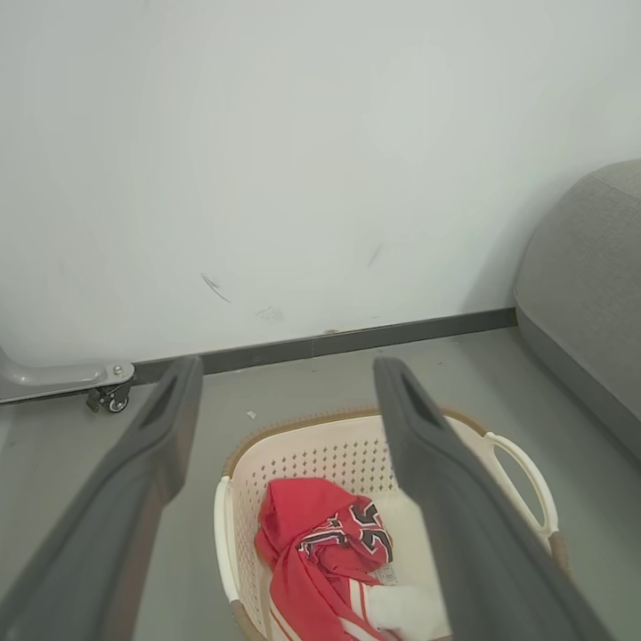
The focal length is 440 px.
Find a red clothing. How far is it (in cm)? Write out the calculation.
Position in the image: (322, 541)
Edge pixels: (264, 559), (391, 559)
Apparent span = 391 − 264 = 127 px
Physical span ≈ 13.1 cm
Depth = focal length × physical span / apparent span = 440 × 13.1 / 127 = 45.4 cm
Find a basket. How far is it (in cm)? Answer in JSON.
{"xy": [330, 446], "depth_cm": 48.8}
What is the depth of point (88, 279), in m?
0.604
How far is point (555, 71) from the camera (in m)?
0.554
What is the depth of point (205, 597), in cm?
46.4
